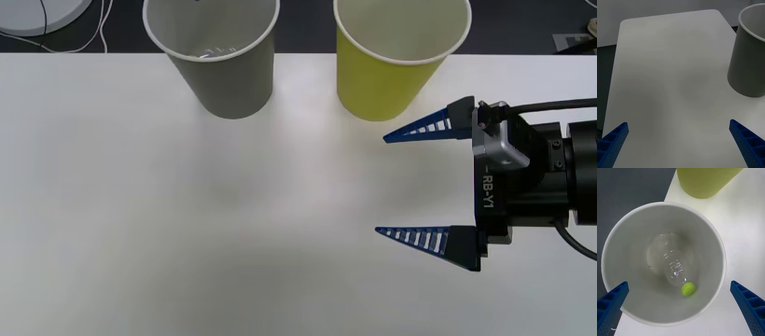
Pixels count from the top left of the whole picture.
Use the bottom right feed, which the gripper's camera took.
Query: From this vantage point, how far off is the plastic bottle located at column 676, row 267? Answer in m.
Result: Roughly 0.454 m.
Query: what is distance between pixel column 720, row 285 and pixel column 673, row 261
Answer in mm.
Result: Estimated: 243 mm.
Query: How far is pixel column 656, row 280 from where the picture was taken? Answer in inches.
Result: I'd say 16.7 in.
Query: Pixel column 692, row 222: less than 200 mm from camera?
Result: no
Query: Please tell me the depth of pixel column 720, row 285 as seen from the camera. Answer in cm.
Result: Looks like 23.2 cm.
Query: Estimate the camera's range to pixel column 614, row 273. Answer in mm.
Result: I'd estimate 249 mm.
